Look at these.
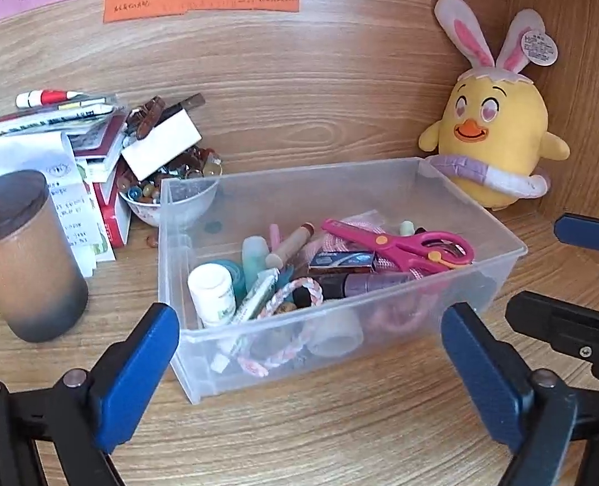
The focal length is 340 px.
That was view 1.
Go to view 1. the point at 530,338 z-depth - 239 mm
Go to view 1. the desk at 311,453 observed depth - 179 mm
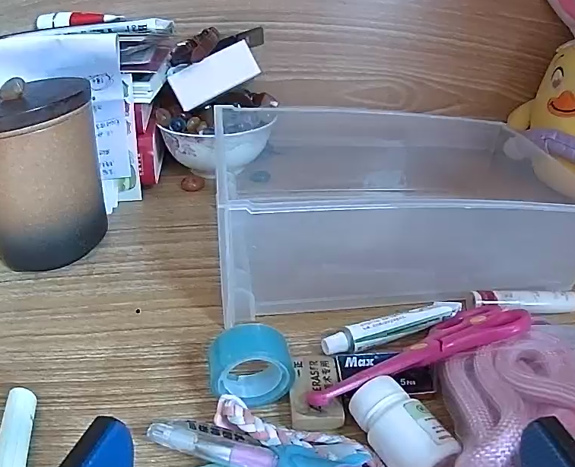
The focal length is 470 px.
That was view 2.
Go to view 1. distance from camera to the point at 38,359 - 202 mm
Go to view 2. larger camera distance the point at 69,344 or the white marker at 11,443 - the point at 69,344
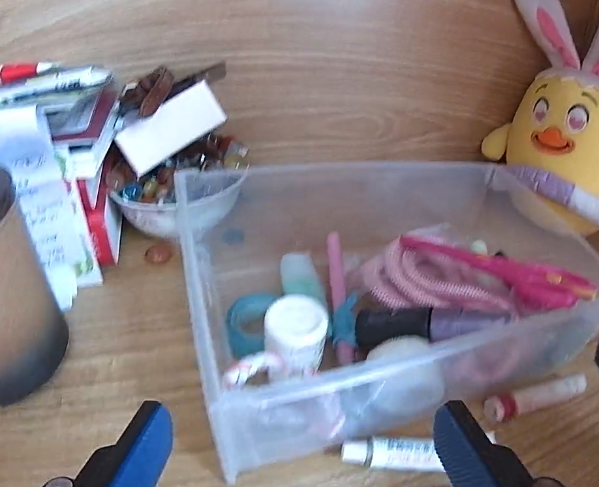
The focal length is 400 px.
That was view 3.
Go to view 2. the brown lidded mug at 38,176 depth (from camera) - 255 mm
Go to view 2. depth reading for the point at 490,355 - 204 mm
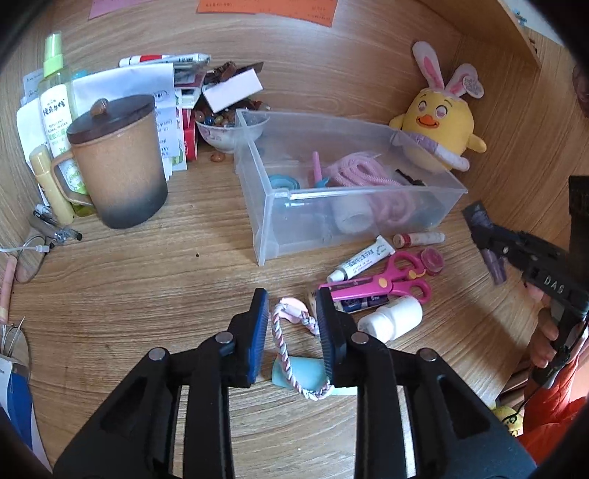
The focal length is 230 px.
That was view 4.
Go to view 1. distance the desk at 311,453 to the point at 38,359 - 216 mm
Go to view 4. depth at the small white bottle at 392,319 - 146 mm
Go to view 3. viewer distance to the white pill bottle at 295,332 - 174 mm
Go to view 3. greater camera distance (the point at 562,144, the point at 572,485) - the point at 562,144
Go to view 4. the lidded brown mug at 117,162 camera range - 133 mm
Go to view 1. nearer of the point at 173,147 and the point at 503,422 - the point at 503,422
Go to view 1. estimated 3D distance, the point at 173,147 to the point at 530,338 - 361 mm
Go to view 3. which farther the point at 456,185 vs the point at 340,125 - the point at 340,125
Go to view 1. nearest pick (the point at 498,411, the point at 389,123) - the point at 498,411
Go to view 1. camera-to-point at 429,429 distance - 188 mm
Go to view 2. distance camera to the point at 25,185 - 253 mm
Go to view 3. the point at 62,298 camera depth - 245 mm
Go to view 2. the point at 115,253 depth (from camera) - 314 mm
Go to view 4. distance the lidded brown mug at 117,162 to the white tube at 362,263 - 226 mm
